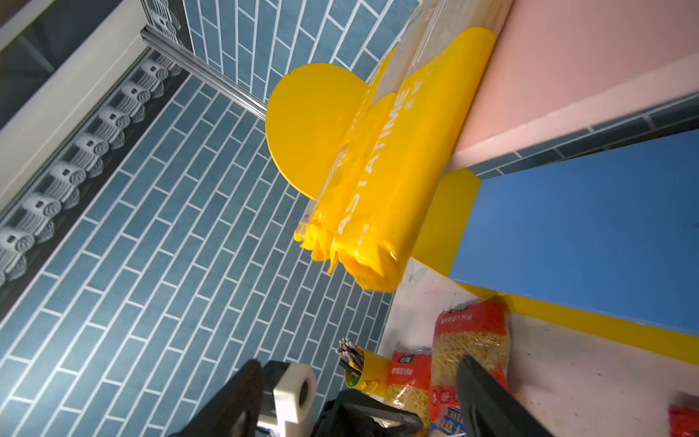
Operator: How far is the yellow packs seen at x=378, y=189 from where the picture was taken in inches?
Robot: 5.7
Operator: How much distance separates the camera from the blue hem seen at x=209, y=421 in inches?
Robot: no blue hem in view
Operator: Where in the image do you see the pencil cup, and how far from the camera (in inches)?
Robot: x=368, y=369, 24.0 inches
